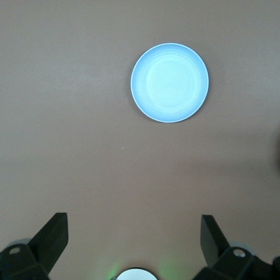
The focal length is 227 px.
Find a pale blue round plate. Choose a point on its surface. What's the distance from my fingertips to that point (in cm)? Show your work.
Where the fingertips would meet: at (134, 228), depth ≈ 16.4 cm
Pale blue round plate: at (169, 82), depth ≈ 59.7 cm
Ahead = object depth - fingertip depth = 59.7 - 16.4 = 43.3 cm
Right of the fingertips ≈ 6.5 cm
Down from the fingertips ≈ -22.1 cm
Straight-line distance = √(ahead² + right² + down²) = √(43.3² + 6.5² + (-22.1)²) = 49.0 cm
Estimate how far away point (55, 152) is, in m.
0.664
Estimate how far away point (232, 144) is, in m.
0.621
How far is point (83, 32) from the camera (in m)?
0.596
